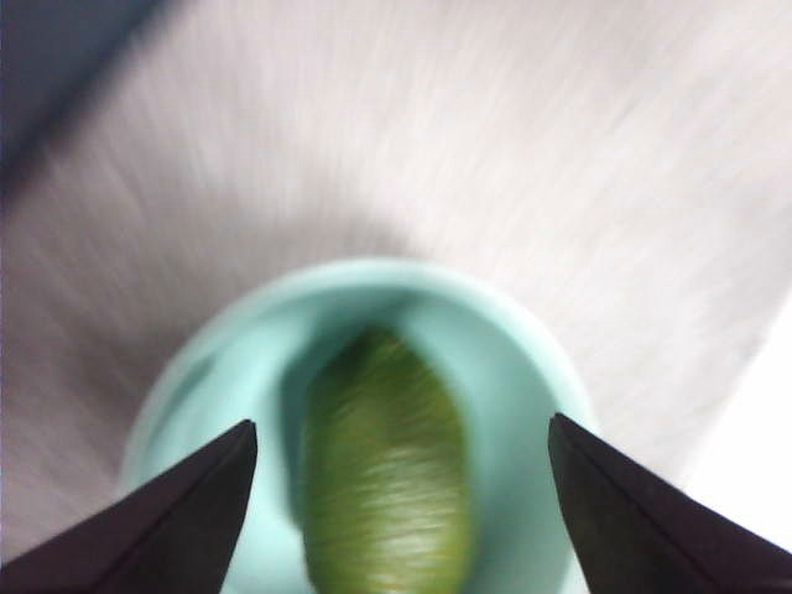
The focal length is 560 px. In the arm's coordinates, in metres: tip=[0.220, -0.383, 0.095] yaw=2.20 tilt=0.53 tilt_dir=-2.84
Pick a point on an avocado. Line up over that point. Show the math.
Avocado: pixel (386, 482)
Where the gripper would land: (389, 422)
Offset right in the picture: about -0.001 m
Offset up in the picture: about -0.015 m
Picture right, in the arm's axes = (cos(yaw), sin(yaw)) = (cos(2.20), sin(2.20)) = (-0.589, 0.808)
Picture up, in the arm's axes = (-sin(yaw), cos(yaw)) = (-0.808, -0.589)
Move = offset right * picture right + offset up * picture up = -0.001 * (-0.589, 0.808) + (-0.015) * (-0.808, -0.589) = (0.013, 0.008) m
Target = tip + move = (0.220, -0.383) + (0.013, 0.008) = (0.233, -0.375) m
Distance to move = sqrt(0.013^2 + 0.008^2) = 0.015 m
Lined up to begin with (within 0.02 m)? 0.015 < 0.02, so yes
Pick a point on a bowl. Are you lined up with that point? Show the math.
Bowl: pixel (371, 271)
Where the gripper would land: (389, 422)
Offset right in the picture: about -0.006 m
Offset up in the picture: about 0.040 m
Picture right, in the arm's axes = (cos(yaw), sin(yaw)) = (cos(2.20), sin(2.20)) = (-0.589, 0.808)
Picture up, in the arm's axes = (-sin(yaw), cos(yaw)) = (-0.808, -0.589)
Move = offset right * picture right + offset up * picture up = -0.006 * (-0.589, 0.808) + 0.040 * (-0.808, -0.589) = (-0.029, -0.028) m
Target = tip + move = (0.220, -0.383) + (-0.029, -0.028) = (0.191, -0.411) m
Distance to move = sqrt((-0.029)^2 + (-0.028)^2) = 0.040 m
Lined up (within 0.02 m)? 0.040 >= 0.02, so no
